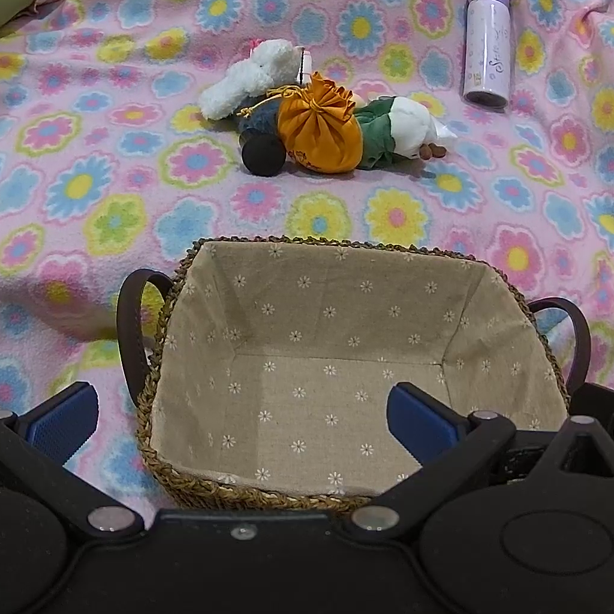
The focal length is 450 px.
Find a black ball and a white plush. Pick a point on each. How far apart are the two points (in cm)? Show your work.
Black ball: at (262, 152), depth ≈ 36.3 cm
White plush: at (272, 66), depth ≈ 38.5 cm
Gap in the image plane ≈ 9.5 cm
Depth gap = 38.5 - 36.3 = 2.2 cm
Distance = sqrt(gap in the image plane^2 + depth gap^2) = sqrt(9.5^2 + 2.2^2) = 9.8 cm
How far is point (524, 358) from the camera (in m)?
0.249
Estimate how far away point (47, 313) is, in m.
0.329
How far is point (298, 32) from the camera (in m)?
0.511
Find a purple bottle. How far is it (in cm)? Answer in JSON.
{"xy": [488, 6], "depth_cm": 44.9}
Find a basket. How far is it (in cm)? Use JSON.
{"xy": [286, 342], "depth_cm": 34.1}
